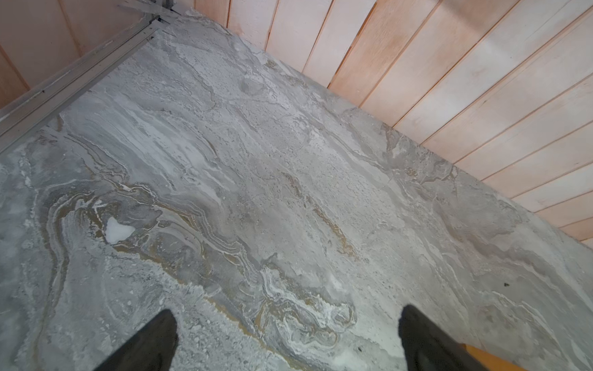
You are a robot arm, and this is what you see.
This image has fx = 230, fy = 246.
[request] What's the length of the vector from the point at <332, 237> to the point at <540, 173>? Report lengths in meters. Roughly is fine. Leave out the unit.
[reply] 0.43
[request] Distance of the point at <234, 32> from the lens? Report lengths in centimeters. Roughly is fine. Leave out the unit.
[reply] 34
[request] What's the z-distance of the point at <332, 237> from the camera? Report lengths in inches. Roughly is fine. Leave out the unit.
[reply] 10
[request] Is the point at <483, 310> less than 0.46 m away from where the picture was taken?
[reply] yes
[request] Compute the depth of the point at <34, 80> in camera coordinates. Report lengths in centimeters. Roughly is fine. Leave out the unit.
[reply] 24
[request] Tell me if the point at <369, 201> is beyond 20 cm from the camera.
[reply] yes
